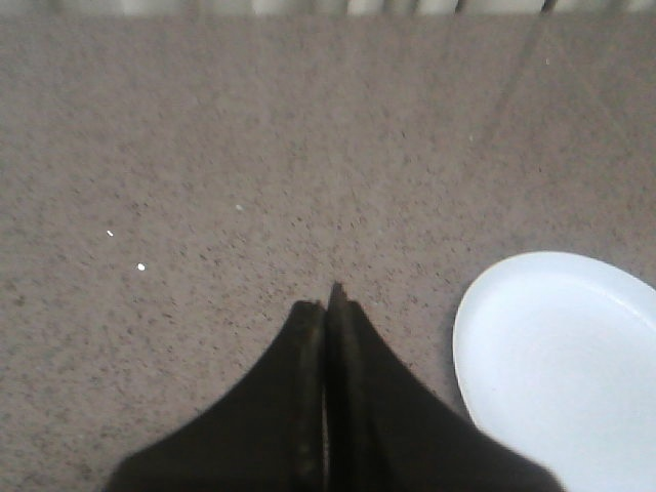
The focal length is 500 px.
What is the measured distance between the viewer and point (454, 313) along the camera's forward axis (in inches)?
13.92

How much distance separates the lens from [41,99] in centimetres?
44.9

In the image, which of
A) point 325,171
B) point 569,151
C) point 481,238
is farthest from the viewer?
point 569,151

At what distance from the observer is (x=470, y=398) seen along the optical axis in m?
0.308

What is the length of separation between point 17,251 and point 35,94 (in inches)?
6.85

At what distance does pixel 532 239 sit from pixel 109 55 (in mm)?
427

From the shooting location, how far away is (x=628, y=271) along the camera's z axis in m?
0.393

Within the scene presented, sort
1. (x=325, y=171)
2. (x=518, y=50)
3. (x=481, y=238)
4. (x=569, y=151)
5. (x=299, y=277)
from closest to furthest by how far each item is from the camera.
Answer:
(x=299, y=277), (x=481, y=238), (x=325, y=171), (x=569, y=151), (x=518, y=50)

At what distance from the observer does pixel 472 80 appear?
533 millimetres

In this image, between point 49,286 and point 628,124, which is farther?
point 628,124

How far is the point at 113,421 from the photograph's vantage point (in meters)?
0.288

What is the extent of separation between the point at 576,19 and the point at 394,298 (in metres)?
0.489

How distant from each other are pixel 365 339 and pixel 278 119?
1.286 ft

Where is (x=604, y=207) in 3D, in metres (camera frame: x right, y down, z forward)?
(0.236, -0.013, 0.434)

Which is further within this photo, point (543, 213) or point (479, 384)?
point (543, 213)

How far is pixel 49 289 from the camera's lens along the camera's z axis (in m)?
0.336

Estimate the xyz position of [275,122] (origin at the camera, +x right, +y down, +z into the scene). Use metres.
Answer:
(-0.049, -0.093, 0.462)

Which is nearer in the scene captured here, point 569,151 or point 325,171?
point 325,171

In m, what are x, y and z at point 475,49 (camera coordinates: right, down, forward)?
(0.164, -0.195, 0.569)

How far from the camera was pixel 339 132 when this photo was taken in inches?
18.16

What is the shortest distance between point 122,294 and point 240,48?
0.985 feet

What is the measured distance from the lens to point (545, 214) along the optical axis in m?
0.422

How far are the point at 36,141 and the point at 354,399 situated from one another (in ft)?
1.406
